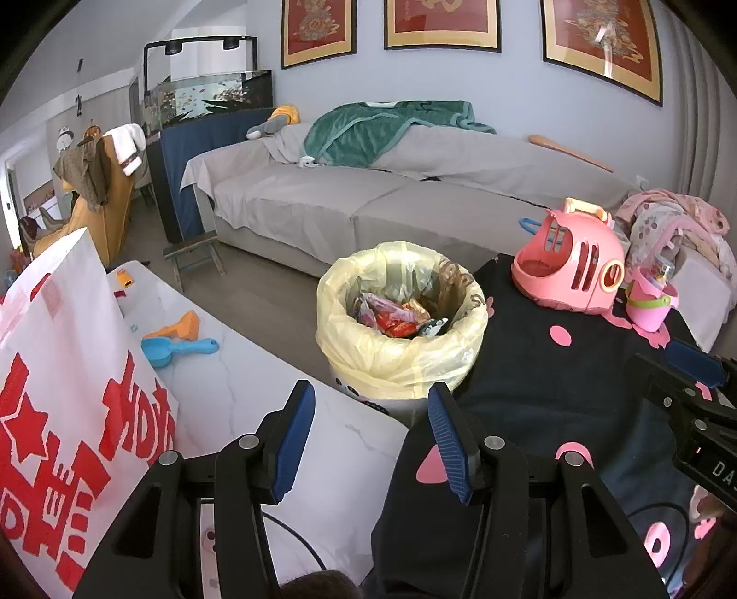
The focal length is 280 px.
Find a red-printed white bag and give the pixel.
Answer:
(69, 415)

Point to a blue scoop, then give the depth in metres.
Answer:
(178,349), 0.432 metres

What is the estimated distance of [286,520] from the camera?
255 millimetres

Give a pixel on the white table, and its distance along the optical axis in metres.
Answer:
[258, 383], 0.413 metres

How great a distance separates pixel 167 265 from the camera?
4.946 feet

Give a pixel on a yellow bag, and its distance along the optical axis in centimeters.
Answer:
[401, 364], 30.8 centimeters

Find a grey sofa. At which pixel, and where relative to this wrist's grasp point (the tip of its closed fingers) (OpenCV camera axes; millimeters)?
[369, 203], offset (-2, -438, 870)

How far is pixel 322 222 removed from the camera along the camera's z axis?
1038mm

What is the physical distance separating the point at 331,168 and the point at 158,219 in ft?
7.257

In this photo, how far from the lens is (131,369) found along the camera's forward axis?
25.0 centimetres

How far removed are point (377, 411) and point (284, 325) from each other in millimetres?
812

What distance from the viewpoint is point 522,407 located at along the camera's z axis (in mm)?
264

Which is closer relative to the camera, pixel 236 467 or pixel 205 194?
pixel 236 467

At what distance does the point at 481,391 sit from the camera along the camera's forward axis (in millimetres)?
290

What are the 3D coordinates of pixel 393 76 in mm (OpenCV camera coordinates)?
(139, -1393, 1246)

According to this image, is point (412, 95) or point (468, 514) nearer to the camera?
point (468, 514)

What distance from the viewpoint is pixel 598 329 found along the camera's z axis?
350 millimetres

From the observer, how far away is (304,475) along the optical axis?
0.304 metres

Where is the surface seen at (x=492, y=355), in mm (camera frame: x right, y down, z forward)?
(155, 55, 332)

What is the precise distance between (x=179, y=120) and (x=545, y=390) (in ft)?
7.467

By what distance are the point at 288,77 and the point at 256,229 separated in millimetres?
1413
